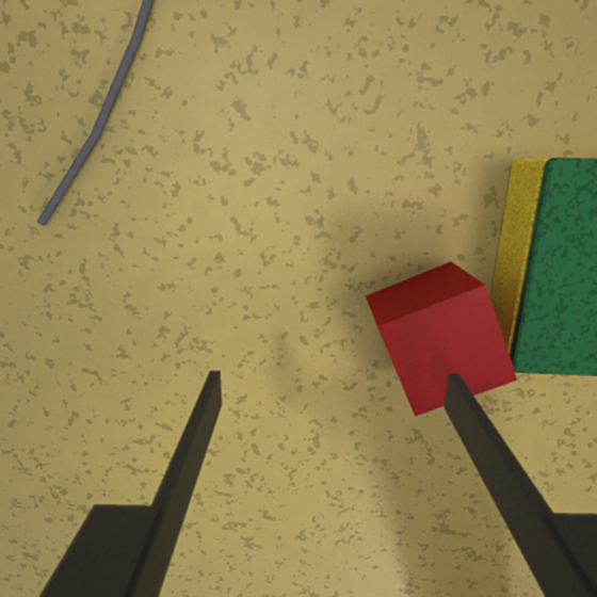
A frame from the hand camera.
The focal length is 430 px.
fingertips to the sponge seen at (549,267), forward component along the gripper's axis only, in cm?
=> 5.6 centimetres.
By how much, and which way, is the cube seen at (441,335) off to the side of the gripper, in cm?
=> Right 5.0 centimetres.
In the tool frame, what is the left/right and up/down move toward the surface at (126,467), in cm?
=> Left 12.1 centimetres / down 11.3 centimetres.
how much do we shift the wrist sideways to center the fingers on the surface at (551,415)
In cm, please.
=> Right 13.3 centimetres.
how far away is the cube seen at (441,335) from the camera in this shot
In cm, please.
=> 18.7 centimetres.
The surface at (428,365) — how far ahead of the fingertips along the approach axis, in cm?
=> 4.6 centimetres.
